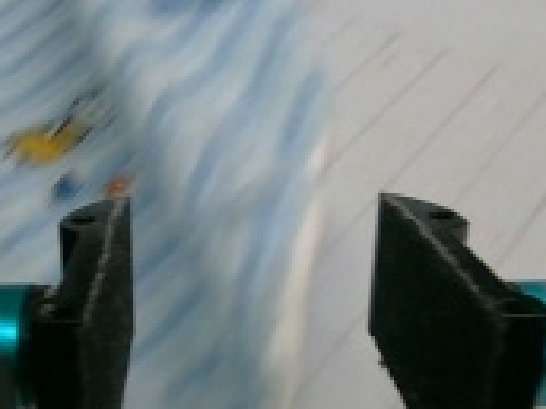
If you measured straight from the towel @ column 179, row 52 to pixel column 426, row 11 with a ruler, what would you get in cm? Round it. 10
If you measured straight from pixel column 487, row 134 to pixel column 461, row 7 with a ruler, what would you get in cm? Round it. 8
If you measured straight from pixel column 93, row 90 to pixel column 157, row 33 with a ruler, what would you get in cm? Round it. 3
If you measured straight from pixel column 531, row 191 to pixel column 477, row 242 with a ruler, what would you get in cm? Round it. 3
